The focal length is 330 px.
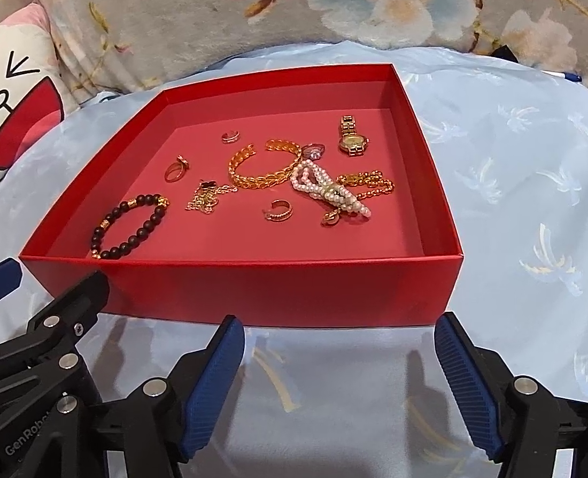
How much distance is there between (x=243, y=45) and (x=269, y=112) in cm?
20.7

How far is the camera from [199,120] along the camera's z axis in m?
0.335

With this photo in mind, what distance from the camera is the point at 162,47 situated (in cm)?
44.7

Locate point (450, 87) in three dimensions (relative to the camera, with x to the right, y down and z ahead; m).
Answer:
(0.159, -0.160, 0.292)

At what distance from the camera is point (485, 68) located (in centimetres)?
31.4

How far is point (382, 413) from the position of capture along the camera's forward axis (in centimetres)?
11.9

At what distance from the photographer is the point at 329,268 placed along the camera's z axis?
0.119m

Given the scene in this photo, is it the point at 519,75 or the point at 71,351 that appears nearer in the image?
the point at 71,351

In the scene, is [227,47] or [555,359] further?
[227,47]

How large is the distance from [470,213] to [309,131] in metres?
0.160

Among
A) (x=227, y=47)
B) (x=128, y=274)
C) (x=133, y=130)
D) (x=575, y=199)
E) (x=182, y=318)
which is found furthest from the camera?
(x=227, y=47)

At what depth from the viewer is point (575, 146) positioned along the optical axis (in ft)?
0.723

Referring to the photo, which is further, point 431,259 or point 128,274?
point 128,274

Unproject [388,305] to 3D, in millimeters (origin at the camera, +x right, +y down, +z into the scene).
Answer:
(39, 28, 133)

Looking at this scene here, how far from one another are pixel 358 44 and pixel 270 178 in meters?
0.291

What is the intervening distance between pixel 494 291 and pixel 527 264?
32mm

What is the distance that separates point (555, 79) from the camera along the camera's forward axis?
266mm

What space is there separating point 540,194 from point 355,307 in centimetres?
17.6

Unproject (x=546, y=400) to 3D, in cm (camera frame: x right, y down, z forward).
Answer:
(6.0, 4.0, 5.6)

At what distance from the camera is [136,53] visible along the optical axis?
1.495 ft

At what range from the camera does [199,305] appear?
150mm

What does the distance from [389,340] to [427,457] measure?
5.8cm

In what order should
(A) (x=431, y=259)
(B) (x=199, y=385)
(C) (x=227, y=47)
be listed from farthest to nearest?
(C) (x=227, y=47), (A) (x=431, y=259), (B) (x=199, y=385)
